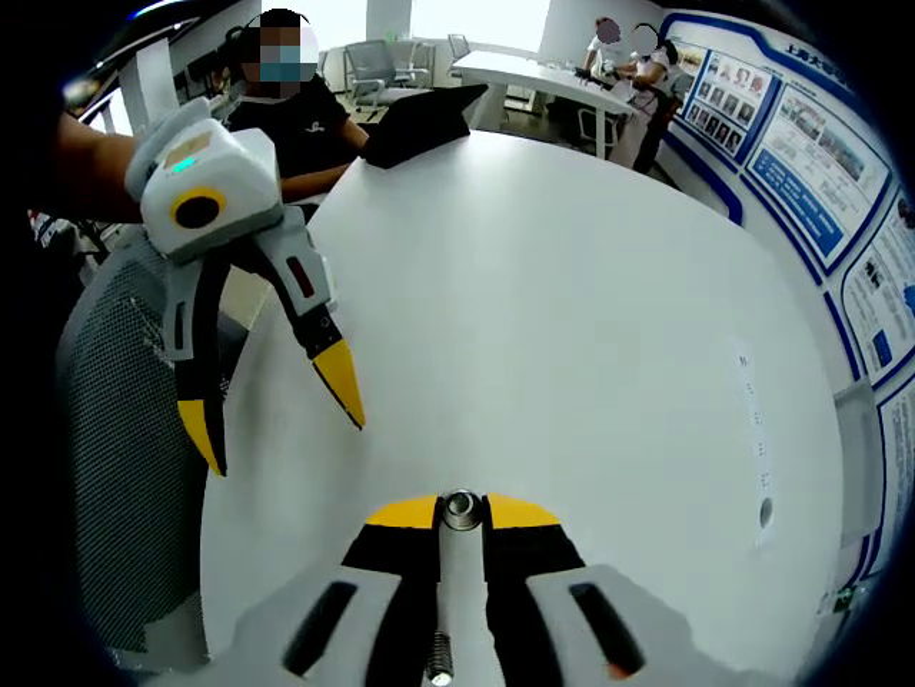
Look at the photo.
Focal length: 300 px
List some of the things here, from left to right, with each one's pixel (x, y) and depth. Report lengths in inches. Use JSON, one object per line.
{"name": "black laptop", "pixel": [412, 126], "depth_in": 14.5}
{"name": "white desk", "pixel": [585, 339], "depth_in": 10.4}

